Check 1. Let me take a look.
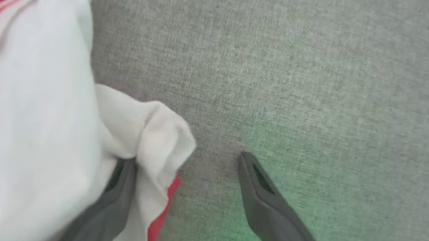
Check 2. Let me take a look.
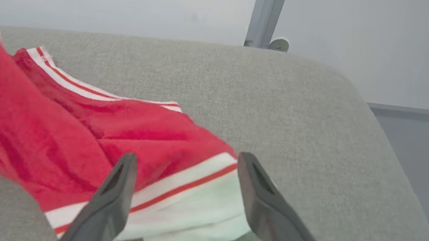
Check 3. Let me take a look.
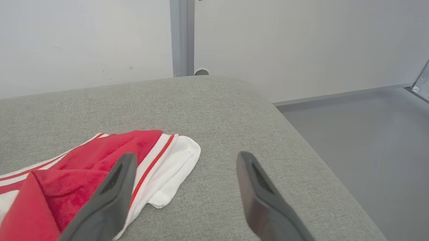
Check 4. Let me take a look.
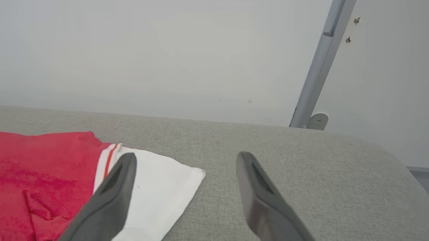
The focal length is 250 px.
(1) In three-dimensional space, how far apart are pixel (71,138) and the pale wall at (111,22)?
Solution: 11.0 in
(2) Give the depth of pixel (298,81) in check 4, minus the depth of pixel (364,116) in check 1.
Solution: 17.3 in
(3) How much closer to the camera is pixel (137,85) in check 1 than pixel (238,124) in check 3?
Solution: 10.1 in
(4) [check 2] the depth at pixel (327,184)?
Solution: 8.5 in
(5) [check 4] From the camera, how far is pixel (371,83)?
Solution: 24.4 in
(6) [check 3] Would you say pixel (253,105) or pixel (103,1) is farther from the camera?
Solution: pixel (103,1)
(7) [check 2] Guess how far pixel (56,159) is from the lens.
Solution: 5.7 in
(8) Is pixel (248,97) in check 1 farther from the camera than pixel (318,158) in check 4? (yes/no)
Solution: no
